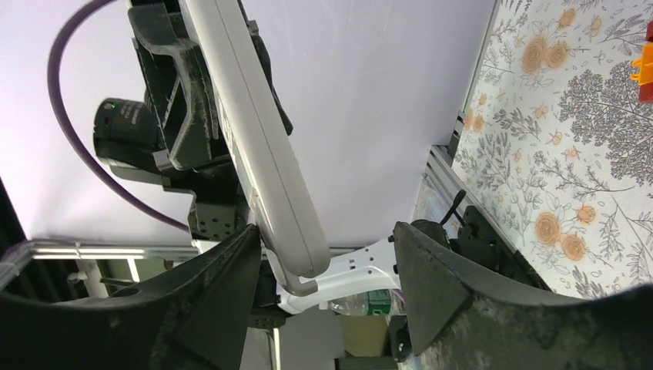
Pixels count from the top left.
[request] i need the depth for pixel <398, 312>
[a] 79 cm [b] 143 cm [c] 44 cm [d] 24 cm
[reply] a
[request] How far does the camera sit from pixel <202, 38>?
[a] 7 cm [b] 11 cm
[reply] b
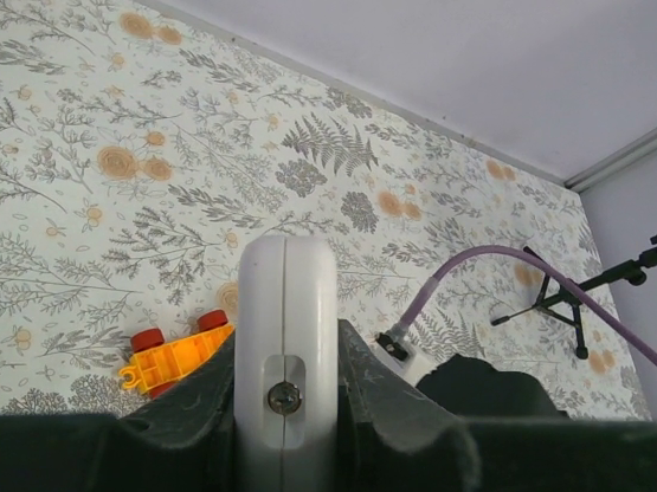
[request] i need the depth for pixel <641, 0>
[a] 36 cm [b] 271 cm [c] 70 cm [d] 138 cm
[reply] c
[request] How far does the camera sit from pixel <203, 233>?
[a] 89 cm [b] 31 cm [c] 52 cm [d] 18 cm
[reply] c
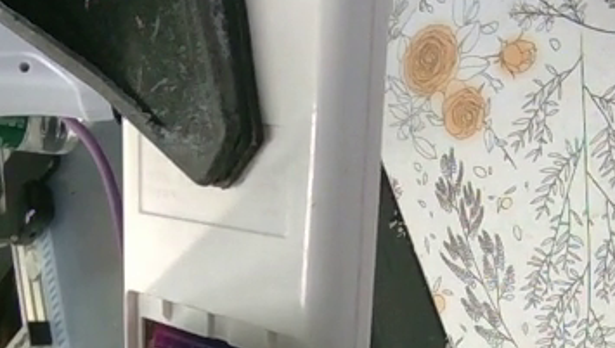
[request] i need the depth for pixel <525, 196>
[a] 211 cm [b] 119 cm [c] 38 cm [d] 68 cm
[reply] c
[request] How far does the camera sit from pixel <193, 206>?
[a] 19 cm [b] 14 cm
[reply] b
